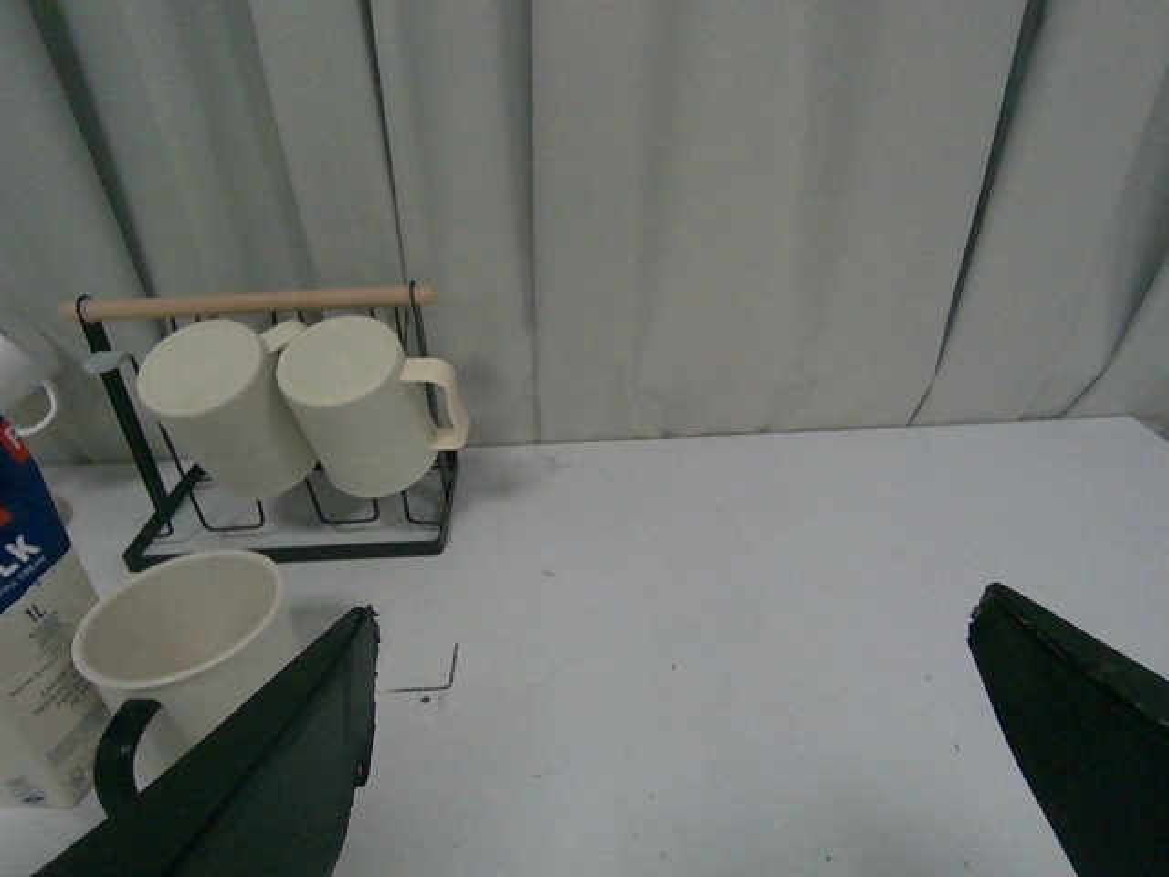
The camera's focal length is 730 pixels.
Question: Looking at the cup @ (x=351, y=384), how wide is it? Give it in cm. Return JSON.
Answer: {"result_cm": 9.4}

